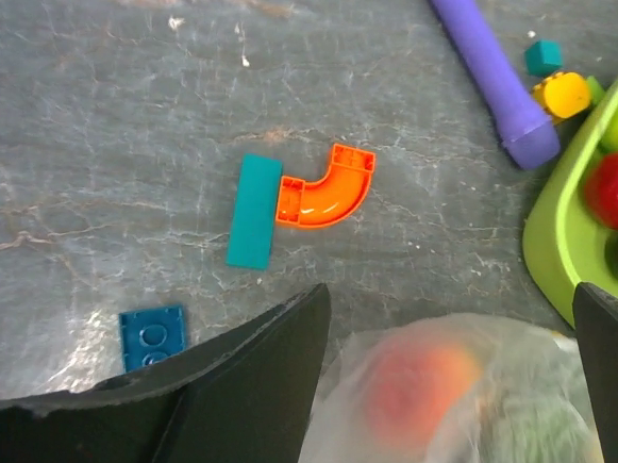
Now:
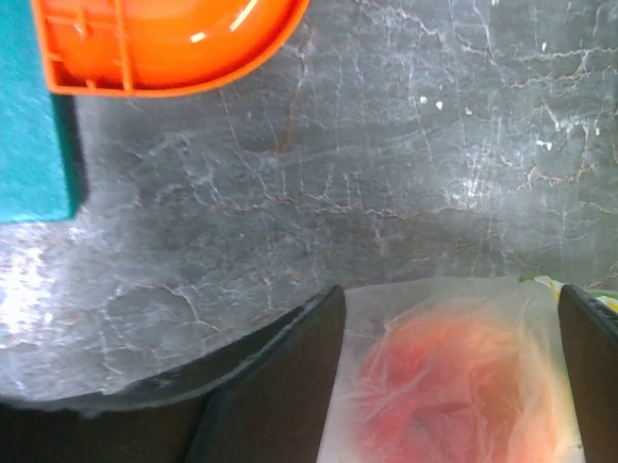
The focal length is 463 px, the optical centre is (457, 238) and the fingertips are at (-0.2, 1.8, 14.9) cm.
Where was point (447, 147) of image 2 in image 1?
[422, 267]
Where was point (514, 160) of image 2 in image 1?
[458, 278]
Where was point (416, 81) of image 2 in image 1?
[406, 235]
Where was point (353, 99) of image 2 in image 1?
[378, 240]
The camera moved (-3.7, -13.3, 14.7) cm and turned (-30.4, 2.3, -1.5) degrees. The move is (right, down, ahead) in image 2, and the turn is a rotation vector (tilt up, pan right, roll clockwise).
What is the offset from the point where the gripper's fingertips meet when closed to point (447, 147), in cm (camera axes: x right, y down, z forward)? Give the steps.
Same point in image 1: (422, 267)
Lens distortion: small
Corrected for the turn = (422, 267) rotated by (30.4, -2.3, 1.5) degrees = (400, 2)
Disparity in y = 2 - 147 = -145 px
Pixels from centre = 2 - 238 = -236 px
Depth = (focal length * move down - pixels from centre * move ahead) / disparity = (463 * (-13.3) - (-236) * 14.7) / (-145) = (-6157.9 - (-3469.2)) / (-145) = -2688.7 / (-145) = 18.5 cm
Right of the camera = (x - centre x) * depth / focal length = (447 - 457) * 18.5 / 463 = -0.4 cm
Down from the camera = (y - centre y) * depth / focal length = (147 - 238) * 18.5 / 463 = -3.6 cm
Offset = (right, down, depth) - fingertips = (-0.4, -3.6, 18.5) - (-0.2, 1.8, 14.9) = (-0.2, -5.4, 3.6) cm
If I closed now, would that point be between the fingertips? no
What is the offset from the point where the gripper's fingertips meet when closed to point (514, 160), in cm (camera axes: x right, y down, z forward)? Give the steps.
Same point in image 1: (458, 278)
Lens distortion: small
Corrected for the turn = (458, 278) rotated by (30.4, -2.3, 1.5) degrees = (440, 17)
Disparity in y = 17 - 160 = -143 px
Pixels from centre = 17 - 238 = -221 px
Depth = (focal length * move down - pixels from centre * move ahead) / disparity = (463 * (-13.3) - (-221) * 14.7) / (-143) = (-6157.9 - (-3248.7)) / (-143) = -2909.2 / (-143) = 20.3 cm
Right of the camera = (x - centre x) * depth / focal length = (514 - 457) * 20.3 / 463 = 2.5 cm
Down from the camera = (y - centre y) * depth / focal length = (160 - 238) * 20.3 / 463 = -3.4 cm
Offset = (right, down, depth) - fingertips = (2.5, -3.4, 20.3) - (-0.2, 1.8, 14.9) = (2.7, -5.2, 5.4) cm
If I closed now, would that point be between the fingertips? no
